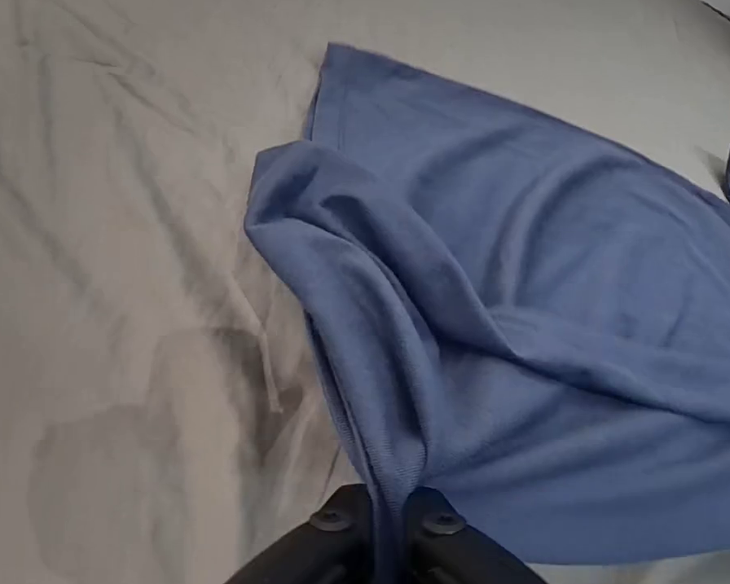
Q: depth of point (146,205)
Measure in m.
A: Around 0.249 meters.
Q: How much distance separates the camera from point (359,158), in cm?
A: Somewhere near 29.0 centimeters.
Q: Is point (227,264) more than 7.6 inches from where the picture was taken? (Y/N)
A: Y.
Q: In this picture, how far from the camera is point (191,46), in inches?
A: Around 12.2 inches.
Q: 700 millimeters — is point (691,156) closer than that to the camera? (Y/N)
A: Y.
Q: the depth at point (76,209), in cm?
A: It's 23.7 centimeters away.
